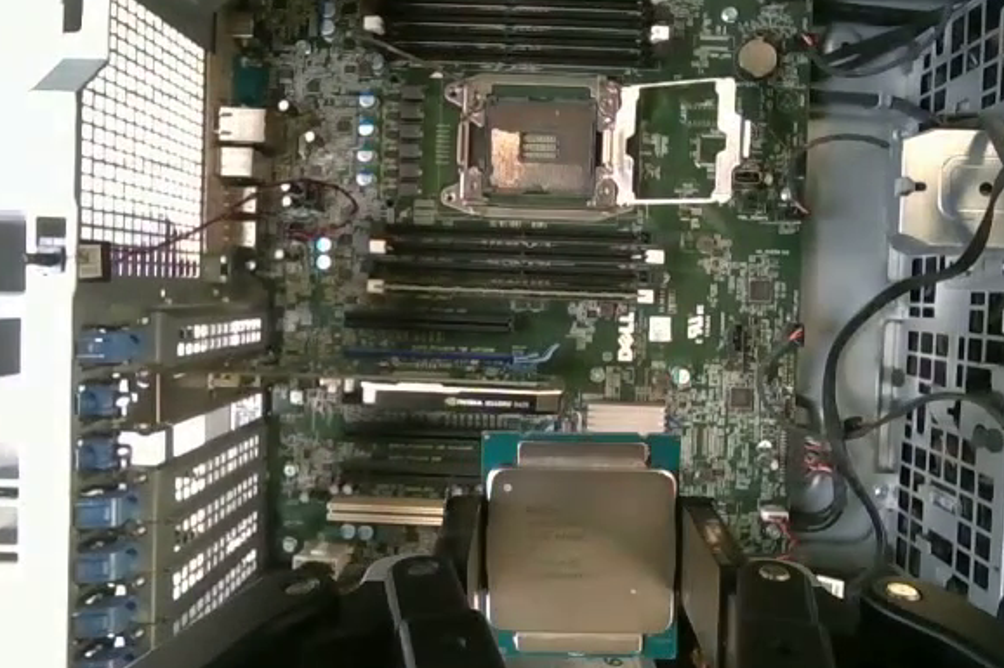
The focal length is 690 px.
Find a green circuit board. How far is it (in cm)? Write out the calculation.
Position in the image: (662, 339)
Endpoints: (271, 266), (798, 266)
Apparent size = 798 - 271 = 527 px
True size ≈ 28.5 cm
Depth = focal length × true size / apparent size = 690 × 28.5 / 527 = 37.3 cm
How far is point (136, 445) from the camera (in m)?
0.263
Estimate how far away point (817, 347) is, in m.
0.383
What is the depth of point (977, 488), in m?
0.312
